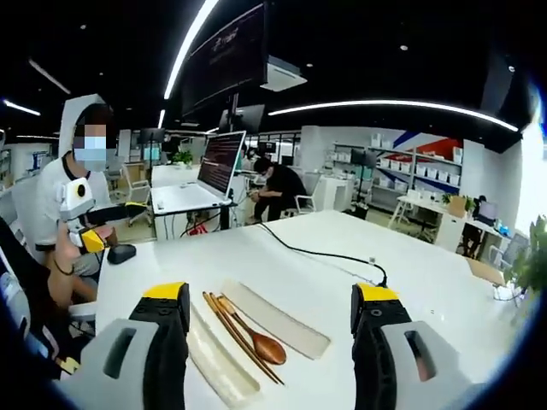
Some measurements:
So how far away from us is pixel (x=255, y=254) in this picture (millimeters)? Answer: 511 millimeters
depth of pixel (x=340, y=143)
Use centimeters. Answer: 501.7 centimeters
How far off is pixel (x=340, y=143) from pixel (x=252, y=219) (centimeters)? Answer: 396.4 centimeters
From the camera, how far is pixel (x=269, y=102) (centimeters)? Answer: 462.9 centimeters
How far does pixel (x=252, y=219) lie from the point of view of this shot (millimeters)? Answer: 2670 millimeters
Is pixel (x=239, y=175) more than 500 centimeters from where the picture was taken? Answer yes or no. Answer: no
